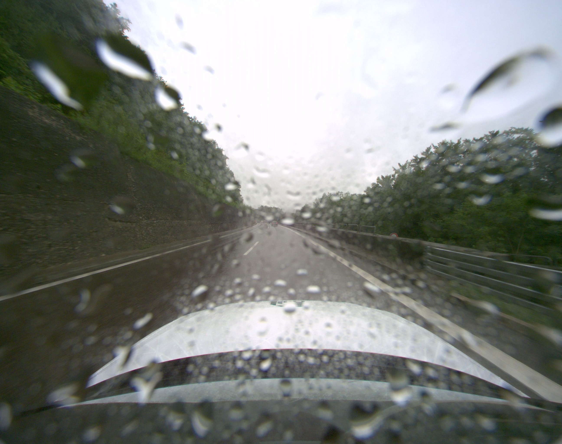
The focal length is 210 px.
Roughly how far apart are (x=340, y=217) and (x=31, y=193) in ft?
141

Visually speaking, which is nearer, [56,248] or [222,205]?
[56,248]

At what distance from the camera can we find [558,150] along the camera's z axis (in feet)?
59.3

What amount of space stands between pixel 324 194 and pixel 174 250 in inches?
2109

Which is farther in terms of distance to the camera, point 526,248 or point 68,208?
point 526,248

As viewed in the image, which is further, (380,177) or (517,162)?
(380,177)

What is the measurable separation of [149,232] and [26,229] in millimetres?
5655

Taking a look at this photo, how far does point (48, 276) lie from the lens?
18.9 feet

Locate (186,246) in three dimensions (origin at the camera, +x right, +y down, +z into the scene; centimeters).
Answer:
(-604, 155, 1284)

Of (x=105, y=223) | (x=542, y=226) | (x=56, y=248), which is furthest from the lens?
(x=542, y=226)

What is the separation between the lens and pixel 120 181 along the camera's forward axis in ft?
35.0

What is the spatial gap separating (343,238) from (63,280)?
12.2 metres

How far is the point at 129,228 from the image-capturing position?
10.4 m

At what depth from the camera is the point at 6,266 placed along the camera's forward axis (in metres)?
5.53

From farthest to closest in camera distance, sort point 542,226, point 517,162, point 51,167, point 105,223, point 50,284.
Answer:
point 517,162 > point 542,226 > point 105,223 > point 51,167 > point 50,284

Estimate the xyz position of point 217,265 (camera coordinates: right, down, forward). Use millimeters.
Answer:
(-2300, 1511, 7150)

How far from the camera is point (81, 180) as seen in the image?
8.44 m

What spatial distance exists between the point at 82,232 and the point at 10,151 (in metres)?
3.00

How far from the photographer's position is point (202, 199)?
22.5 metres

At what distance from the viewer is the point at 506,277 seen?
3640mm

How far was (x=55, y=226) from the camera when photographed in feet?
22.8

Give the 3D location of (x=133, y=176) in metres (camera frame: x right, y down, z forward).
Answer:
(-8.47, -2.42, 11.75)

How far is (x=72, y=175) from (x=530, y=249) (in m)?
30.7
